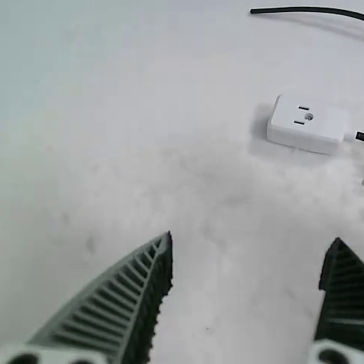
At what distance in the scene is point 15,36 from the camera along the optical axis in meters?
0.35

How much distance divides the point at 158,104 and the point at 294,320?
0.19m

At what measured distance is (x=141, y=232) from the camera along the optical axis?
23.2cm

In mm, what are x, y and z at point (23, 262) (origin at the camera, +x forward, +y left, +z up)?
(237, 108, -55)

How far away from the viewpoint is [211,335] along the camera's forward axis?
19.6 centimetres

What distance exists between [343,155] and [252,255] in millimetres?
94

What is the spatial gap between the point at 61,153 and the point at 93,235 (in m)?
0.08

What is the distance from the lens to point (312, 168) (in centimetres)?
23.1

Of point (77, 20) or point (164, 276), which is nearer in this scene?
point (164, 276)

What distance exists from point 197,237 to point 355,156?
0.12 meters

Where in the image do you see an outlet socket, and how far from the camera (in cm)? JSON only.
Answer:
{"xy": [305, 125], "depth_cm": 22.3}

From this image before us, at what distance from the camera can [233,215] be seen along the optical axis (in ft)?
0.74

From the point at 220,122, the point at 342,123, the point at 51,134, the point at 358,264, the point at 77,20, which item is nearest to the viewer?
the point at 358,264

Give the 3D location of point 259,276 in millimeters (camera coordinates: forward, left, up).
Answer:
(206, -47, -57)

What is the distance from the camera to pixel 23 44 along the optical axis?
1.123 ft

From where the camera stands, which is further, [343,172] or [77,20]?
[77,20]

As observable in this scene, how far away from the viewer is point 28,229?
0.25m

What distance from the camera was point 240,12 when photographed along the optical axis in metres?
0.31
